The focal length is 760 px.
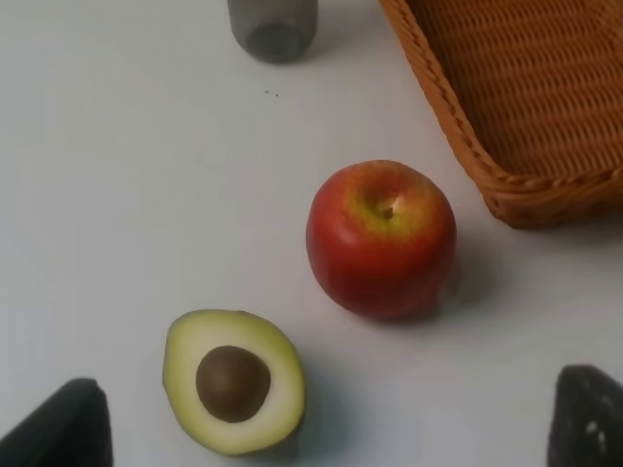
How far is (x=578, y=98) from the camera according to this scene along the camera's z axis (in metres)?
0.515

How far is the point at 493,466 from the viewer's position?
386mm

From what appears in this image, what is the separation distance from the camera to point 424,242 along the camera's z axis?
0.386 meters

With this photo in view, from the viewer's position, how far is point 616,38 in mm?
546

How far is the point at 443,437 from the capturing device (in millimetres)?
394

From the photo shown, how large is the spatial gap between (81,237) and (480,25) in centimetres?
32.0

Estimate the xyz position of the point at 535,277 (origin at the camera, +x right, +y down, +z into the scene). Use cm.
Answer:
(13.0, 2.5, 45.1)

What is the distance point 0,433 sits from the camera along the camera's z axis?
391 mm

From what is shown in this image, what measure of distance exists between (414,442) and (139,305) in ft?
0.553

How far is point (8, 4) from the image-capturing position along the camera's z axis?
59.7 centimetres

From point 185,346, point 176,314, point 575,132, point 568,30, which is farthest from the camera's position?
point 568,30

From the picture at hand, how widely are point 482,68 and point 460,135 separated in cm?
13.1

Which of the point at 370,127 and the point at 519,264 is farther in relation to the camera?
the point at 370,127

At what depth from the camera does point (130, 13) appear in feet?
1.947

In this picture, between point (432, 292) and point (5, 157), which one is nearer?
point (432, 292)

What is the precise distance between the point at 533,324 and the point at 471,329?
0.114ft

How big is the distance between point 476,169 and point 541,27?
20.4 cm

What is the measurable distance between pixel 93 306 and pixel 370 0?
332 millimetres

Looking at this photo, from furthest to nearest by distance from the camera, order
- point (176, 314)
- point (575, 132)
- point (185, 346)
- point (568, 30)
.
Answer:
point (568, 30) > point (575, 132) > point (176, 314) > point (185, 346)

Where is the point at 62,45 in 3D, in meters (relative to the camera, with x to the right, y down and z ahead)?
(-0.187, -0.141, 0.569)

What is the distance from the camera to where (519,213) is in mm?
439

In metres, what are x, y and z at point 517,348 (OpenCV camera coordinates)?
(0.112, 0.062, 0.424)
